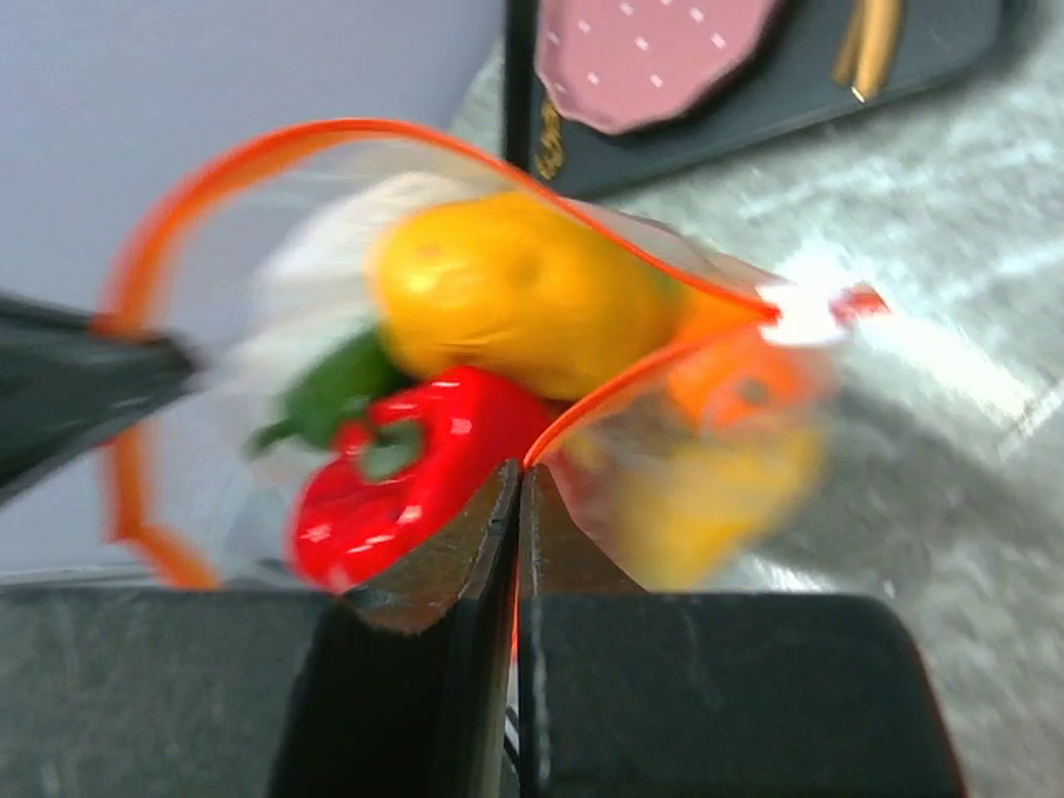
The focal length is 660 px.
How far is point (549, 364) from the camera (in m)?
0.184
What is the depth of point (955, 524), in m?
0.316
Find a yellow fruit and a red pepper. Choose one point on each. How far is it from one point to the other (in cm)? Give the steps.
Yellow fruit: pixel (496, 283), depth ≈ 17.4 cm
Red pepper: pixel (404, 472), depth ≈ 17.2 cm
Gap across the image ≈ 5.6 cm
Depth gap = 17.4 − 17.2 = 0.2 cm
Distance = √(gap across the image² + depth gap²) = √(5.6² + 0.2²) = 5.6 cm
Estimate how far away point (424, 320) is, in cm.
17.8
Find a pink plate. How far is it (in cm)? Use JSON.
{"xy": [622, 65], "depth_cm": 46.7}
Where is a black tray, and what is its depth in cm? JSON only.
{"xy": [788, 92], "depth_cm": 39.5}
